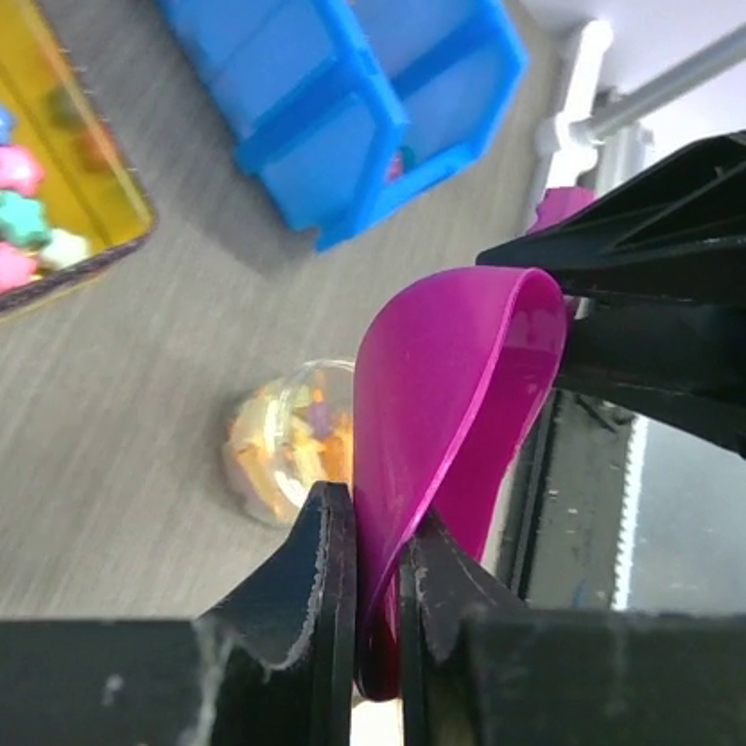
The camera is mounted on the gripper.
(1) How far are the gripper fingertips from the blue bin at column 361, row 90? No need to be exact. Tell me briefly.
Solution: 10 in, roughly.
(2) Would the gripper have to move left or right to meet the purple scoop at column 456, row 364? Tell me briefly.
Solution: Right, as far as I can tell.
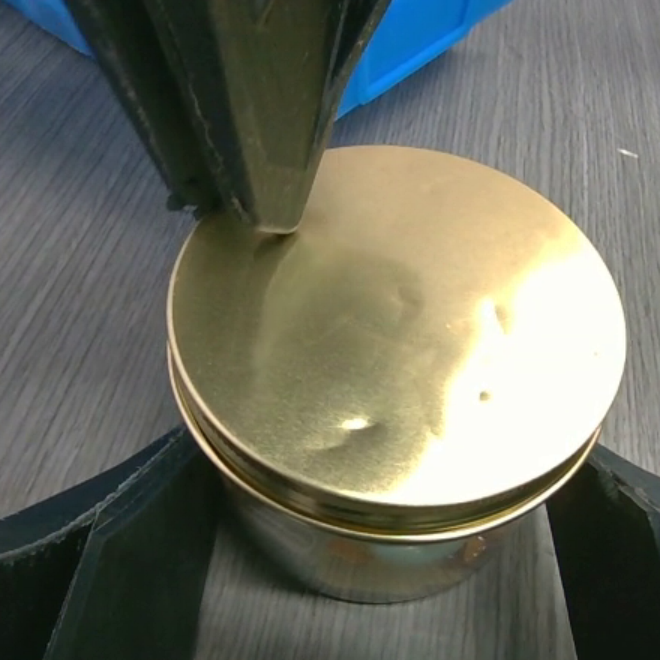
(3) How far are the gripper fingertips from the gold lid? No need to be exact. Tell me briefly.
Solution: 2 in, roughly.
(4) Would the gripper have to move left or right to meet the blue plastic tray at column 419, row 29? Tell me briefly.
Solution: Right, as far as I can tell.
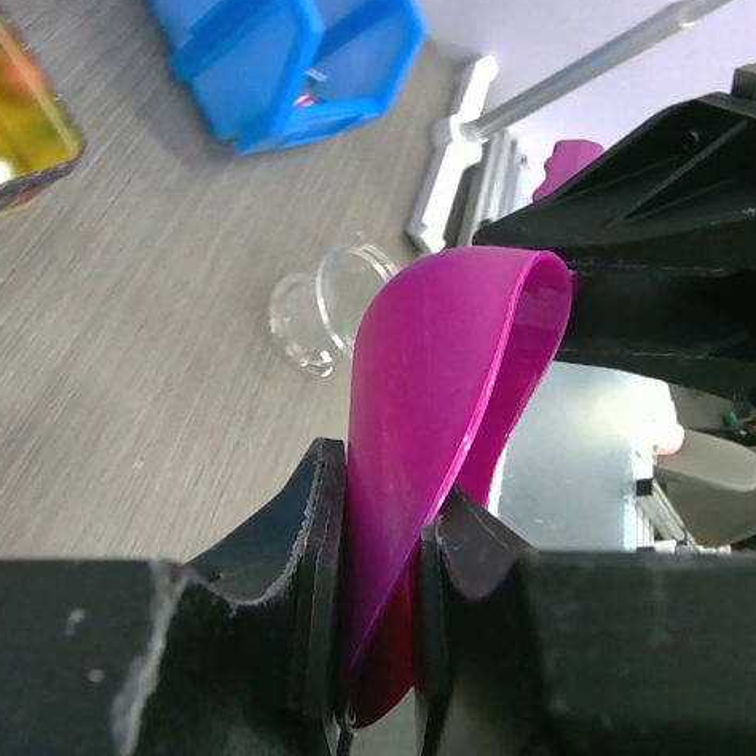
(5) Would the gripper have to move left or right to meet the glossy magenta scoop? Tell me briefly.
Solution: Right, as far as I can tell.
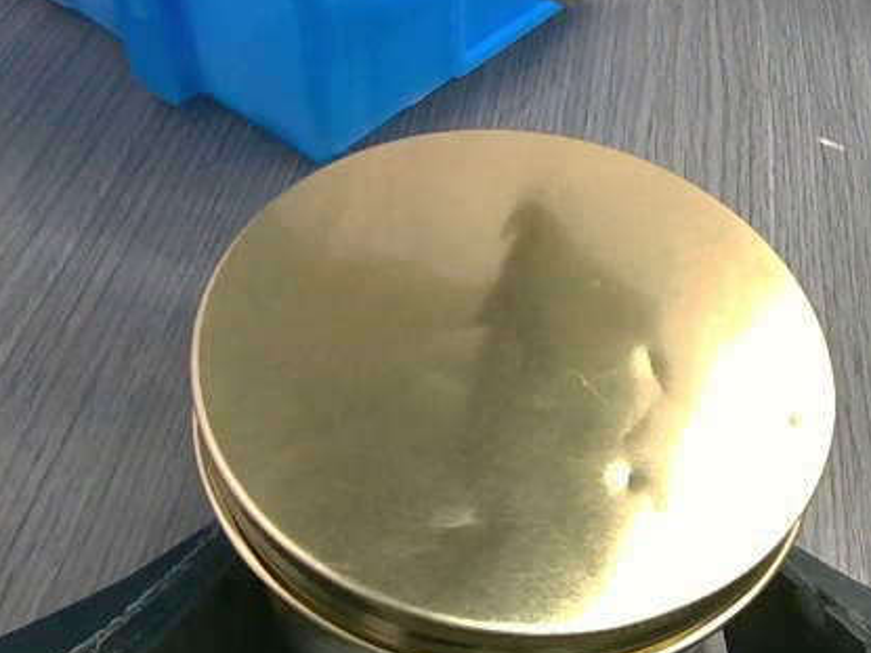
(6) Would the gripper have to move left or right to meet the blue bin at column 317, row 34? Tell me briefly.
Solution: Left, as far as I can tell.
